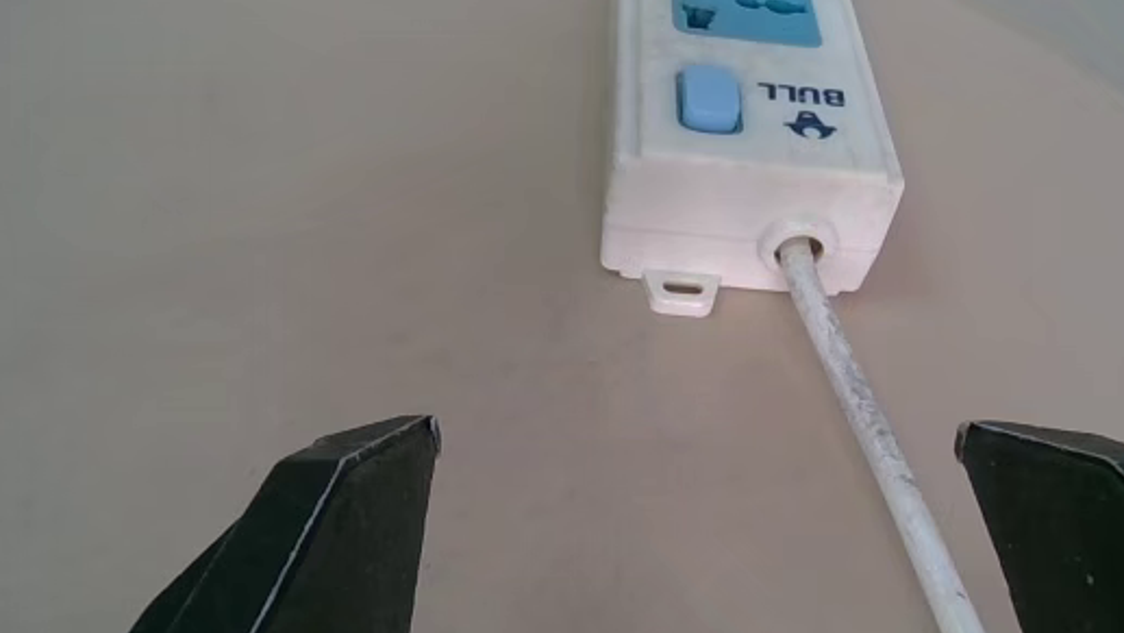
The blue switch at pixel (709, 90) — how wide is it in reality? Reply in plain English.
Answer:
My estimate is 1.3 cm.
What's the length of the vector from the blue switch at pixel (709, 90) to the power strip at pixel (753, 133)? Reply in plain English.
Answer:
About 1.3 cm.
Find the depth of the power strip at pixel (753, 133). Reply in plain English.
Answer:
About 17.7 cm.
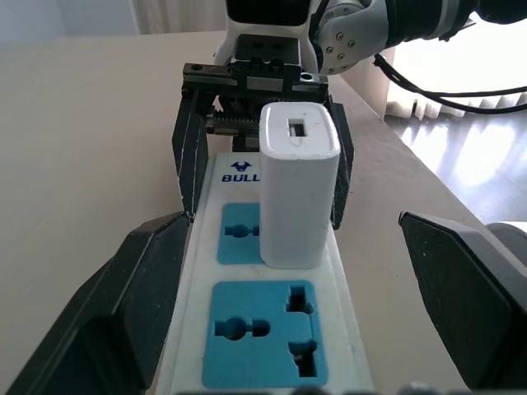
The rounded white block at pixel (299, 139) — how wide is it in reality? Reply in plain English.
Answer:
My estimate is 2.3 cm.
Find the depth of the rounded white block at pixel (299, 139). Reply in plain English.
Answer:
About 10.1 cm.
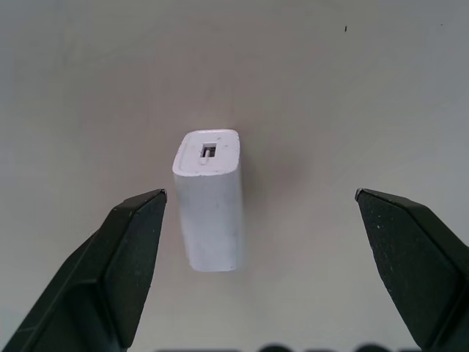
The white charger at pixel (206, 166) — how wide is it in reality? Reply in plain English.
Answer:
My estimate is 2.2 cm.
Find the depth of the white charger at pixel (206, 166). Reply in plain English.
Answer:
About 10.0 cm.
